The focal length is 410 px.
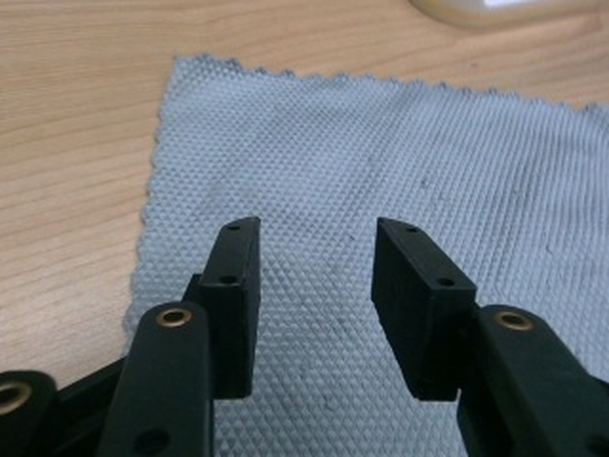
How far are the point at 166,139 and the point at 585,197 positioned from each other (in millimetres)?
182

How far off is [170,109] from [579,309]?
0.175m

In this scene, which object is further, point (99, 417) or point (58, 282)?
point (58, 282)

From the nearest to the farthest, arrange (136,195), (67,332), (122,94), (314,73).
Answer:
(67,332)
(136,195)
(122,94)
(314,73)

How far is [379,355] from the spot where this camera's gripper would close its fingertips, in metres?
0.043

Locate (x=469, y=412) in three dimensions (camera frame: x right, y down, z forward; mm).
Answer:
(27, 30, 69)

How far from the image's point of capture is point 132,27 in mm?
190

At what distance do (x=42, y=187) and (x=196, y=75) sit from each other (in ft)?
0.265

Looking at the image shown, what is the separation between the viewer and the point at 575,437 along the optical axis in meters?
0.047

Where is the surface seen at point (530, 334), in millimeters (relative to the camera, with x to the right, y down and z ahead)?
(34, 16, 65)

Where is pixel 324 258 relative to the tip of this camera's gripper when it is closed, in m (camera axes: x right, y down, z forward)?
(0.004, 0.004, 0.031)

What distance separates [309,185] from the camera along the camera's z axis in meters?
0.158

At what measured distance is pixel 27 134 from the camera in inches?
5.68

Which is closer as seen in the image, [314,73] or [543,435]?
[543,435]

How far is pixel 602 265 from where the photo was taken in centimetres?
16.9

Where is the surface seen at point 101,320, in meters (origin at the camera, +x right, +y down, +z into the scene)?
(-0.059, 0.027, 0.115)

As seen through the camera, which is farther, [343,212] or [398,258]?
[343,212]

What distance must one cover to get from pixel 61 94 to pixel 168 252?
8.5 centimetres

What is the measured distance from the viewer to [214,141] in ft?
0.520

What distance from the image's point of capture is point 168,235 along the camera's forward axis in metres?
0.135

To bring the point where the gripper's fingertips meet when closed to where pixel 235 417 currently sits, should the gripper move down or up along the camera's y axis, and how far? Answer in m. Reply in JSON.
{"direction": "down", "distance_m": 0.047}

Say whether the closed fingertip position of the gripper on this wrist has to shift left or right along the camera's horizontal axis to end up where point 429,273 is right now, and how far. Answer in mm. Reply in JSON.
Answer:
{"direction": "right", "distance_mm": 20}

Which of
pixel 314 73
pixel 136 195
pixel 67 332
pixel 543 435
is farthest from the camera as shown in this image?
pixel 314 73

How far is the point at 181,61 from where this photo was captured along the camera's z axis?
0.181m

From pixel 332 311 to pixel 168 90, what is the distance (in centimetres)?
11.4

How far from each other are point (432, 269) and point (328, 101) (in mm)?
127

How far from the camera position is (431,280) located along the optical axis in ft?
0.245
